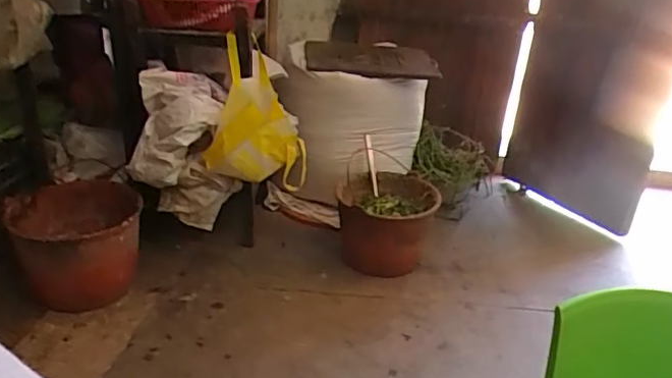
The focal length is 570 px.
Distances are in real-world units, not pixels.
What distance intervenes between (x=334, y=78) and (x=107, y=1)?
75.9cm

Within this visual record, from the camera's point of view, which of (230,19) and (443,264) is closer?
(230,19)

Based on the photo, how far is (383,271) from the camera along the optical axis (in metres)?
1.755

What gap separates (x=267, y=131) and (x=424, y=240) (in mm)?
611

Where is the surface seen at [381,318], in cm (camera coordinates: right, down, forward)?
(12.6, 35.9, 158.9)

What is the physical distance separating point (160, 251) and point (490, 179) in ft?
4.578

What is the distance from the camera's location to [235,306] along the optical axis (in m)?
1.592

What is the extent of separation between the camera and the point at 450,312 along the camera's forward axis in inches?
64.80

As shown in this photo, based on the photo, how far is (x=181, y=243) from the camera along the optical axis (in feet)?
6.190

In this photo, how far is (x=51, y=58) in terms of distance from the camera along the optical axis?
6.710 ft

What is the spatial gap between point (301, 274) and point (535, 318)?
2.273ft

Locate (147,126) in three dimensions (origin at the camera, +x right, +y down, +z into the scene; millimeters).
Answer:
(-547, -180, 1657)

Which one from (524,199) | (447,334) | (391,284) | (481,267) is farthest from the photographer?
(524,199)

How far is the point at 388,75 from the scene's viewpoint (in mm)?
2015

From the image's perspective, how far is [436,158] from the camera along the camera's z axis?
89.82 inches

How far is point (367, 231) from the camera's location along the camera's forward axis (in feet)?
5.623

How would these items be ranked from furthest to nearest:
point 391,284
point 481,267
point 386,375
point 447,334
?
point 481,267 > point 391,284 > point 447,334 > point 386,375

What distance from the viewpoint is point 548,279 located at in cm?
180.8

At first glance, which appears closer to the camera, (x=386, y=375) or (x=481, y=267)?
(x=386, y=375)

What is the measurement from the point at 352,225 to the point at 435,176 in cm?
58.7

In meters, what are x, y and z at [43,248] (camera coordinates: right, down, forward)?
(-0.805, 0.162, 1.573)

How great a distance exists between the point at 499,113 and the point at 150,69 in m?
1.429

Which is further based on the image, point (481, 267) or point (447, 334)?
point (481, 267)
